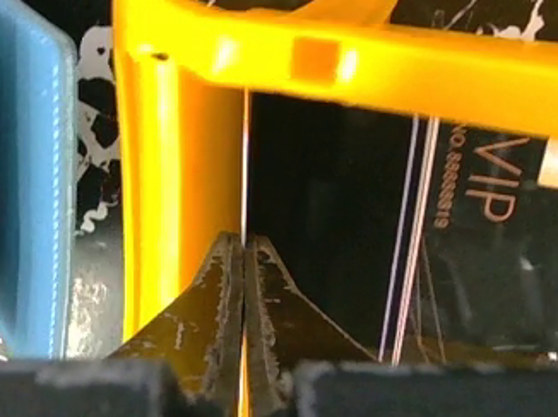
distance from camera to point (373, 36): 9 centimeters
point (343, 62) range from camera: 9 centimeters
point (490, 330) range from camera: 19 centimeters
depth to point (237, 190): 17 centimeters
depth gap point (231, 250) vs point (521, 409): 10 centimeters
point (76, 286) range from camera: 23 centimeters
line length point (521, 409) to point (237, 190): 14 centimeters
